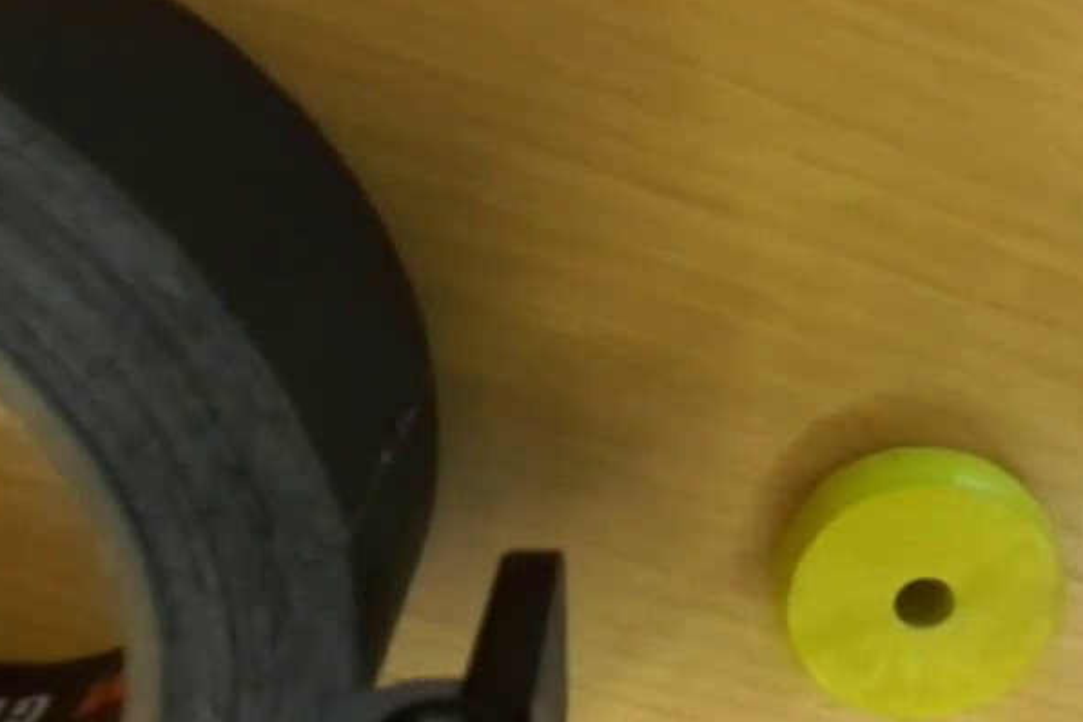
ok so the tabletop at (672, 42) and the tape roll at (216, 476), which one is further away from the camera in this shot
tabletop
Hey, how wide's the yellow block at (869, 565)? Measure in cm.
3.5
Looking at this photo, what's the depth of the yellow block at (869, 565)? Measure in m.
0.166
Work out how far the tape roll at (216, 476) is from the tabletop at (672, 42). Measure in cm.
7.0
